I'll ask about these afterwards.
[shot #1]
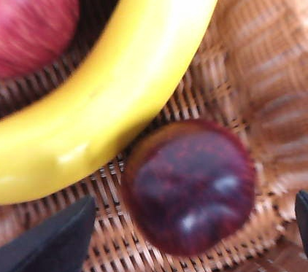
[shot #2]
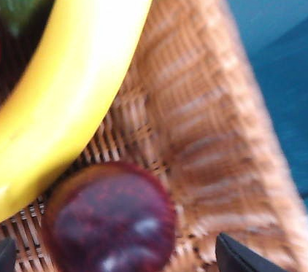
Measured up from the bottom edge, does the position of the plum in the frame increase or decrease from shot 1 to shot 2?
decrease
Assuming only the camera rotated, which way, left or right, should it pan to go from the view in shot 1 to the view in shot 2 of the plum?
right
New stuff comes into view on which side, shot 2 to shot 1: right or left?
left
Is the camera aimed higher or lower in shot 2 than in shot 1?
higher
